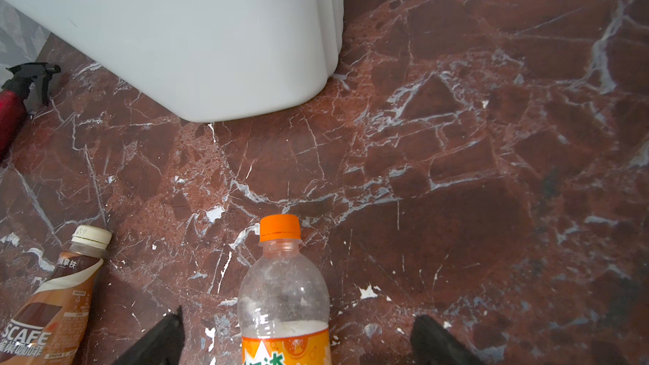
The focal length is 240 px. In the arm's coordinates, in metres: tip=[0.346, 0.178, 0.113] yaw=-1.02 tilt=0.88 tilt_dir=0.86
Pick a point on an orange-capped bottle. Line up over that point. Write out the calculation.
Orange-capped bottle: pixel (286, 305)
Spot straight below the gripper: (327, 309)
Error right in the picture ~ -0.020 m
Error up in the picture ~ 0.003 m
Picture right, in the arm's axes = (cos(yaw), sin(yaw)) = (cos(-1.02), sin(-1.02)) = (0.523, -0.852)
Picture up, in the arm's axes = (-sin(yaw), cos(yaw)) = (0.852, 0.523)
Move = error right * picture right + error up * picture up = -0.020 * (0.523, -0.852) + 0.003 * (0.852, 0.523) = (-0.008, 0.019) m
Goal = tip + move = (0.346, 0.178) + (-0.008, 0.019) = (0.338, 0.197) m
Distance to move = sqrt((-0.008)**2 + 0.019**2) = 0.021 m
Lined up to begin with (within 0.02 m)? 0.021 >= 0.02, so no
